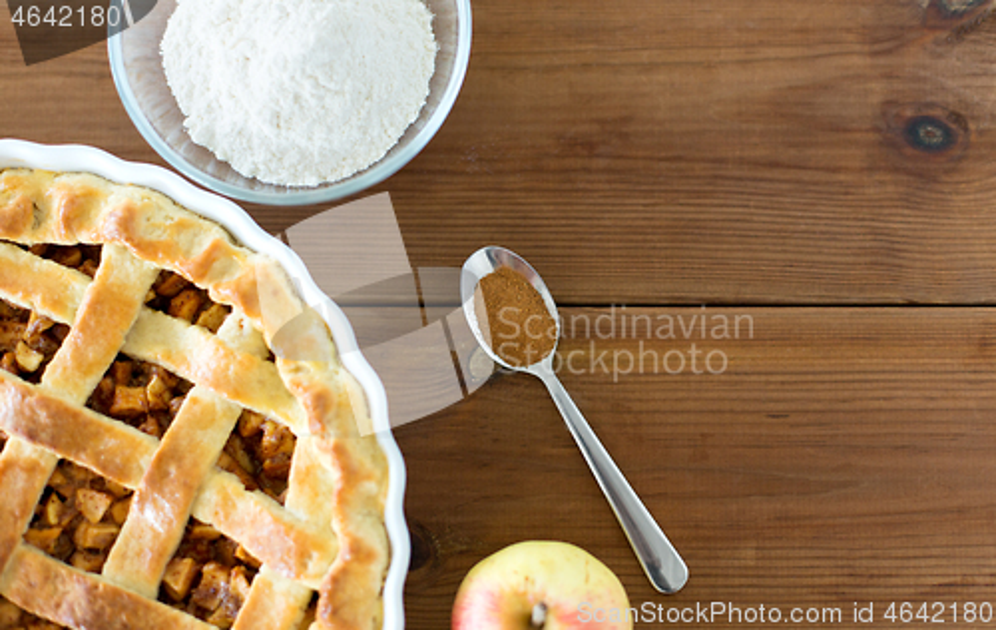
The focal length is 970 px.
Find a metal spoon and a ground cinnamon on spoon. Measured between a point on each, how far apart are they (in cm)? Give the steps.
Metal spoon: pixel (584, 435), depth ≈ 35.5 cm
Ground cinnamon on spoon: pixel (514, 317), depth ≈ 35.5 cm
Difference across the image ≈ 5.0 cm
Depth difference = 35.5 − 35.5 = 0.0 cm
Straight-line distance = √(difference across the image² + depth difference²) = √(5.0² + 0.0²) = 5.0 cm
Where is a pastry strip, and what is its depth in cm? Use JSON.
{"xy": [174, 483], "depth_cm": 29.8}
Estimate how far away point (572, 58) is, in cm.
37.6
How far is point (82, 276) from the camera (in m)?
0.311
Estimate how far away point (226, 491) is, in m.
0.300
